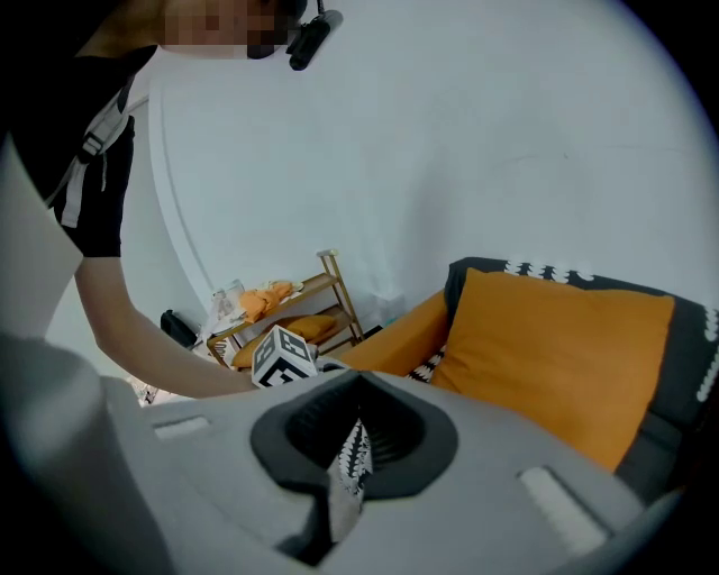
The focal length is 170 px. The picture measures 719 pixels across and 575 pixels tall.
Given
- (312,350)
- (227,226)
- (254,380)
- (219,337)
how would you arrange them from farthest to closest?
(227,226) → (219,337) → (312,350) → (254,380)

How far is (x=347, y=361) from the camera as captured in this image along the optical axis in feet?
1.564

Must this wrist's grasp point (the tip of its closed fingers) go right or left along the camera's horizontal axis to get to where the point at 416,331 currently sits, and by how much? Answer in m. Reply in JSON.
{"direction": "right", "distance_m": 0.185}

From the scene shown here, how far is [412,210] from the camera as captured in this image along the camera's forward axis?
26.83 inches

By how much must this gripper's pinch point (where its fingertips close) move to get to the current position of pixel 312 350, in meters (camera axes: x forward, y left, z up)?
(0.158, 0.071, -0.054)

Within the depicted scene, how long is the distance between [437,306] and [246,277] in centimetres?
97.6

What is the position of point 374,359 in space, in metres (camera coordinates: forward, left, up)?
(0.470, -0.042, -0.216)

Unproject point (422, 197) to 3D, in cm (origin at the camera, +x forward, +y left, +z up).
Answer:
(60.6, -24.8, 35.2)

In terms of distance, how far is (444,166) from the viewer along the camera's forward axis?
0.471m

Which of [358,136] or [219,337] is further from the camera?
[358,136]

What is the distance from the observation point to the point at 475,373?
0.315 m

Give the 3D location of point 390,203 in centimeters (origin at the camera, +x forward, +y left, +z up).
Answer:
(77.4, -14.6, 40.0)

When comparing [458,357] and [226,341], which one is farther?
[226,341]

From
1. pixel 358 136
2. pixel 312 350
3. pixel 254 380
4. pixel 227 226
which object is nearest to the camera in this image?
pixel 254 380

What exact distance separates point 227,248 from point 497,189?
1204mm

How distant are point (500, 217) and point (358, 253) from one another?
0.841 metres

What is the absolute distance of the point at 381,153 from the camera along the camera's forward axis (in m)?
0.654

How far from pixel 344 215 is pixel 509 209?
879 mm

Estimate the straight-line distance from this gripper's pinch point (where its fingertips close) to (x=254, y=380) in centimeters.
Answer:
16.8

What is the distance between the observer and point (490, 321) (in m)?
0.337

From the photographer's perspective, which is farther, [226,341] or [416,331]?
[226,341]

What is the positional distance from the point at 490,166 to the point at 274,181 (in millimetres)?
1009

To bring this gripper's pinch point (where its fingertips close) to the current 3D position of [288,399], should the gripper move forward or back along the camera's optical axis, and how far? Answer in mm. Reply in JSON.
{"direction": "back", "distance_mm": 43}

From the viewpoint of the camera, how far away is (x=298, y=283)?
903mm

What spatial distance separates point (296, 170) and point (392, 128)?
0.601 meters

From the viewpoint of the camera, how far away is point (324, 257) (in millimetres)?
975

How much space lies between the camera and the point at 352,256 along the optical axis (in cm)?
111.0
